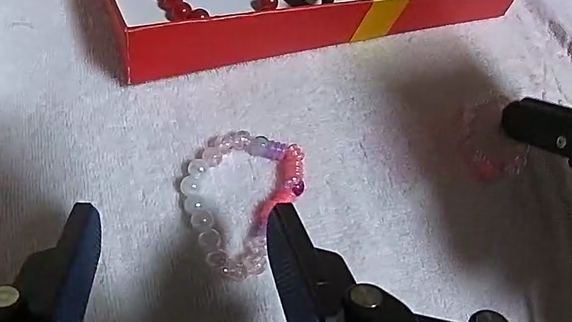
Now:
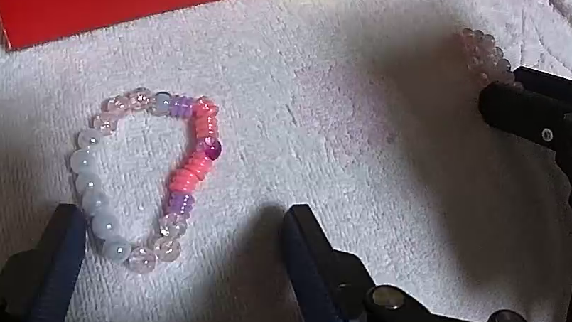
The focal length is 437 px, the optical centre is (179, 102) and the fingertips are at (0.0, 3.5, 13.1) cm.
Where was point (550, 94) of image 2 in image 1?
[565, 113]
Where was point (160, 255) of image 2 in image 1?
[250, 268]
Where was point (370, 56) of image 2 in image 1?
[422, 102]
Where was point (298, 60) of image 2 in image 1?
[366, 104]
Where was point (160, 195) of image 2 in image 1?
[250, 220]
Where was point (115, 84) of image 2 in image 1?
[223, 120]
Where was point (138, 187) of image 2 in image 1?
[235, 211]
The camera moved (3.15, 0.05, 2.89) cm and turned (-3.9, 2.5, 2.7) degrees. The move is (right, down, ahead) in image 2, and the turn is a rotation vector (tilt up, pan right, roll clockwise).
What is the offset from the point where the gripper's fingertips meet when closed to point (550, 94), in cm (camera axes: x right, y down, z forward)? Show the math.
Match in image 1: (565, 113)
Lens distortion: too large to triangulate
Depth ≈ 13.7 cm
Right of the camera ≈ 15.9 cm
Down from the camera ≈ -0.3 cm
Offset = (right, down, depth) - fingertips = (15.9, -0.3, 13.7) - (0.0, 3.5, 13.1) = (15.9, -3.8, 0.6) cm
Between the fingers? no
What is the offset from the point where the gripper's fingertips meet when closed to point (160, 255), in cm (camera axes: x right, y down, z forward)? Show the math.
Match in image 1: (250, 268)
Lens distortion: too large to triangulate
Depth ≈ 11.9 cm
Right of the camera ≈ -0.6 cm
Down from the camera ≈ 4.3 cm
Offset = (right, down, depth) - fingertips = (-0.6, 4.3, 11.9) - (0.0, 3.5, 13.1) = (-0.6, 0.8, -1.2) cm
Between the fingers? yes
